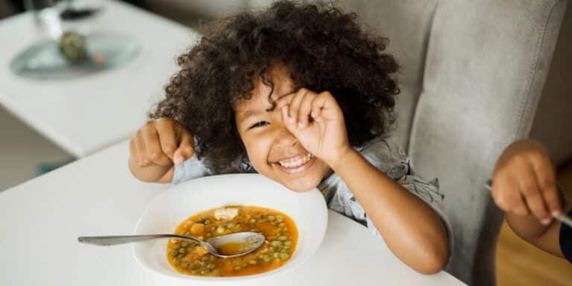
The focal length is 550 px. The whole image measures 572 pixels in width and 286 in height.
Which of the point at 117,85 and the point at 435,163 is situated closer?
the point at 435,163

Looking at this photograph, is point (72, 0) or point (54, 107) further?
point (72, 0)

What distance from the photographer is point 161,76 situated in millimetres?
1561

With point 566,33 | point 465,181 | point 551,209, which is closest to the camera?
point 551,209

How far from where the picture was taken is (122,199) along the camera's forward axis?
992 millimetres

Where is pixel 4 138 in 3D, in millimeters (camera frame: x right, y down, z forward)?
(-952, -16, 1852)

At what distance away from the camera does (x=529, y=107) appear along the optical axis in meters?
0.94

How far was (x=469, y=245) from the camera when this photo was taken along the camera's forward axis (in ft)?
3.67

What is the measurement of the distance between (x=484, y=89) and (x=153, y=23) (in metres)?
1.27

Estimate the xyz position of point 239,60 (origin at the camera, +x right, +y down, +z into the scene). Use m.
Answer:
(-0.08, -0.14, 0.93)

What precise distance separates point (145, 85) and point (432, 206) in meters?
0.94

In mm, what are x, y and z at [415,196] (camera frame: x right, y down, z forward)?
(202, 83, 855)

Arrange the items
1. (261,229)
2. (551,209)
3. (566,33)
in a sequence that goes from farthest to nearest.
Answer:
(566,33), (261,229), (551,209)

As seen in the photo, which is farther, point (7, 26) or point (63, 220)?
point (7, 26)

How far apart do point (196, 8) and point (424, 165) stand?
4.71 ft

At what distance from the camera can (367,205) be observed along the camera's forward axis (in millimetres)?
834

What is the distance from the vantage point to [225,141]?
1.08 m

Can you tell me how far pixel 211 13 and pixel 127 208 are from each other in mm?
1409

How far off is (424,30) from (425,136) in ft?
0.74

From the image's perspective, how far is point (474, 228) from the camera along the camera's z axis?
1.10m

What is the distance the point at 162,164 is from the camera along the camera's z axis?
3.39ft

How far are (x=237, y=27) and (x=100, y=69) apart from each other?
0.78 m

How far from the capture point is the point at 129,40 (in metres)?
1.75
